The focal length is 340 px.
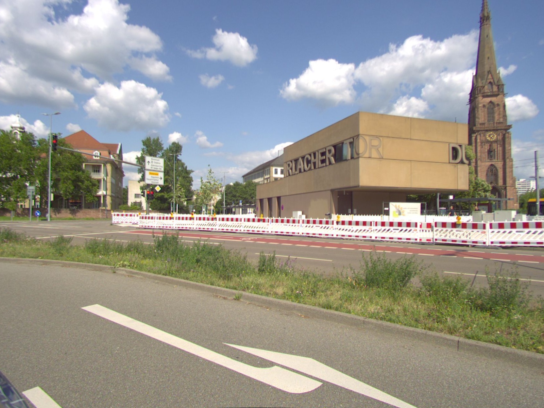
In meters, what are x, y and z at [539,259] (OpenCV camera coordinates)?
(8.27, 1.66, 10.84)

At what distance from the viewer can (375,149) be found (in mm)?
22077

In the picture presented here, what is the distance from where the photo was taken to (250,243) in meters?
15.5

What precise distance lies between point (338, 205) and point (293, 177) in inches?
288

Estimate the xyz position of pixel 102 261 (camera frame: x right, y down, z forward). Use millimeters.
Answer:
(-4270, 1410, 8372)

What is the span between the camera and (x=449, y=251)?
12.7 meters

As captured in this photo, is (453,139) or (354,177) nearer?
(354,177)

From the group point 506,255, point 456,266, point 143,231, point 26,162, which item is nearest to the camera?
point 456,266

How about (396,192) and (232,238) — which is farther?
(396,192)

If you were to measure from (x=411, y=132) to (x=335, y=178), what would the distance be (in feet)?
19.1

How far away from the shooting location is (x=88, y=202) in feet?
255

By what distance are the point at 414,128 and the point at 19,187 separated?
3049 inches

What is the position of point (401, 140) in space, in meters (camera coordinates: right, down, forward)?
(8.59, -4.05, 22.84)

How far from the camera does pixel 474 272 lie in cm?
853

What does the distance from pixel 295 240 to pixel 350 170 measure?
7367 millimetres

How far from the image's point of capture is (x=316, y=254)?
1189 centimetres

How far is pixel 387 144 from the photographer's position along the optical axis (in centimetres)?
2249

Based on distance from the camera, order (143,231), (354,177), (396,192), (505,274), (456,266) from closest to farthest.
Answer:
1. (505,274)
2. (456,266)
3. (354,177)
4. (143,231)
5. (396,192)

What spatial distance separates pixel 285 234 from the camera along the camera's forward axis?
20588 mm

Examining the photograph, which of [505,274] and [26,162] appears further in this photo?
[26,162]

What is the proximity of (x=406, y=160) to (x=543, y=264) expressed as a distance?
14.0 m

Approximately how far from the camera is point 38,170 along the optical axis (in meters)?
69.1

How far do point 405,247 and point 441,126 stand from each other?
525 inches
